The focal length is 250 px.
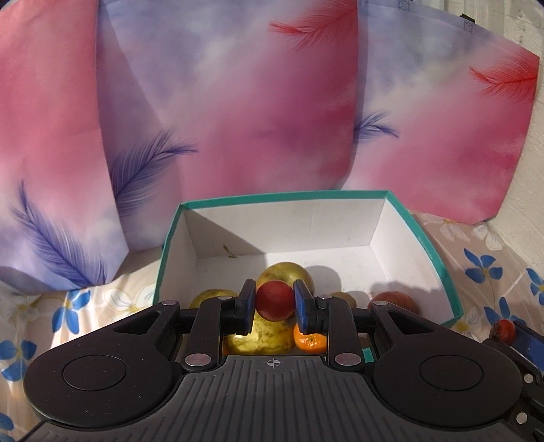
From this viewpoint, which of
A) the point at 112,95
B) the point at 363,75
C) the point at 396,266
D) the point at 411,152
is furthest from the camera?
the point at 411,152

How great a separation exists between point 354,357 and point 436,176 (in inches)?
18.53

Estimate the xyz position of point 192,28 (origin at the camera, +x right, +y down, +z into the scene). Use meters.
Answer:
(-0.097, -0.239, 0.230)

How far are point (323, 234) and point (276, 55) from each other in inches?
10.31

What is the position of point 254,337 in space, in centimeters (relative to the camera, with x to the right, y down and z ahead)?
(-1.7, 10.7, 22.5)

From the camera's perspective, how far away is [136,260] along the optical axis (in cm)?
36.7

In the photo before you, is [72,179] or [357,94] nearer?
[72,179]

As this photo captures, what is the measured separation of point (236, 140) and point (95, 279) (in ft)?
1.006

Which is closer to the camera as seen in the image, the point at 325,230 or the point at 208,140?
the point at 208,140

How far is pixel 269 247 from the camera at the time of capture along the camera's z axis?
37.2 cm

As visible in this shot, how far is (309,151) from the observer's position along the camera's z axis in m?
0.402

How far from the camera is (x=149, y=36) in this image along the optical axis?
215 mm

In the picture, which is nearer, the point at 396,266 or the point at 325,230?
the point at 396,266

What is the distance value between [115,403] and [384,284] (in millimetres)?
357

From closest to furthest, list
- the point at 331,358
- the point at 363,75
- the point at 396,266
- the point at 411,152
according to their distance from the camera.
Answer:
1. the point at 331,358
2. the point at 396,266
3. the point at 363,75
4. the point at 411,152

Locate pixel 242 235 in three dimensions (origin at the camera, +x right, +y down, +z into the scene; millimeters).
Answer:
(-41, 15, 351)

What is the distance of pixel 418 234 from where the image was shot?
264 millimetres

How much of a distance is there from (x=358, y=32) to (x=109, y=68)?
0.359 meters

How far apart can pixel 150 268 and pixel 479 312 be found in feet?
1.707

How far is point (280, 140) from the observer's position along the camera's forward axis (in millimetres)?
373

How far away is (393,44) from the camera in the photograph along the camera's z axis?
305mm

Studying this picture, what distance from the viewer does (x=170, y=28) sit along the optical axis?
219 millimetres

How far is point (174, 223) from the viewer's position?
0.279 m
